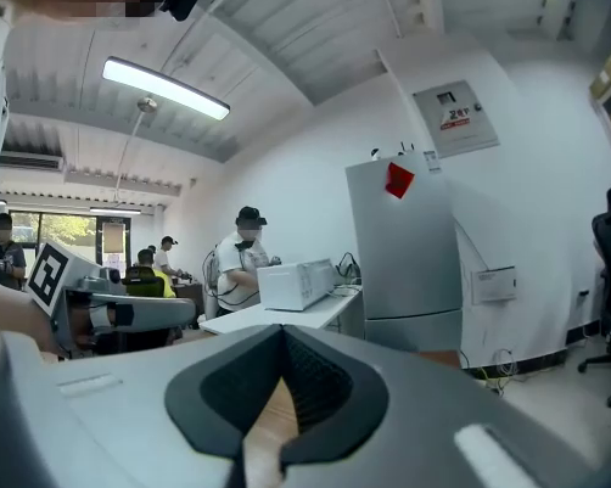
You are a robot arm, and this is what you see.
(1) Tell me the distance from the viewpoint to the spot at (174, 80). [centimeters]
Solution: It's roughly 92.6 cm from the lens.
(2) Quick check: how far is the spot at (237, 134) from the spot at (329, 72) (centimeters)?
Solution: 148.9 cm
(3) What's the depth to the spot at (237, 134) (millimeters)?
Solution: Approximately 2276 mm.
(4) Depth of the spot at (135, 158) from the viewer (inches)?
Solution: Close to 81.8 in.
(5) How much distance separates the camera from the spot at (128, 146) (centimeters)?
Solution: Maybe 175.5 cm.
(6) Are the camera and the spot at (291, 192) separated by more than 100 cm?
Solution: yes
